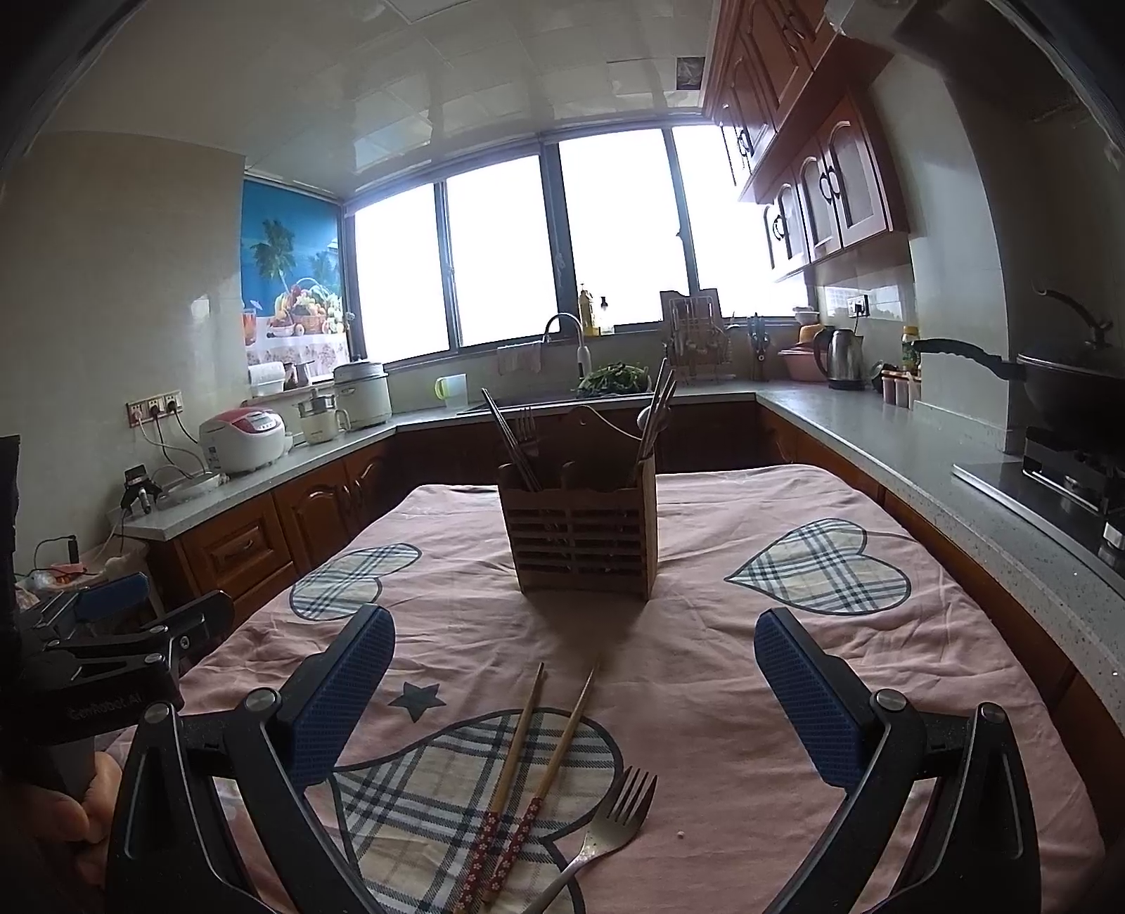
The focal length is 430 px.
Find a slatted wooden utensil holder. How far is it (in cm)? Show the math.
Location: (576, 534)
Endpoints: (574, 410), (581, 589)
Span in the image = sqrt((581 - 574)^2 + (589 - 410)^2) = 179 px
Actual span ≈ 18.4 cm
Depth = focal length * actual span / span in the image = 430 * 18.4 / 179 = 44.2 cm
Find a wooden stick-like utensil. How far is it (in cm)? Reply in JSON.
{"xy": [486, 836], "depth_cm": 17.6}
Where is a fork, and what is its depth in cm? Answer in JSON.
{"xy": [615, 826], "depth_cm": 18.2}
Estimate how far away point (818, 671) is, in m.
0.077
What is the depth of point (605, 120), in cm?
171.6
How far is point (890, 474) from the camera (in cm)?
49.6
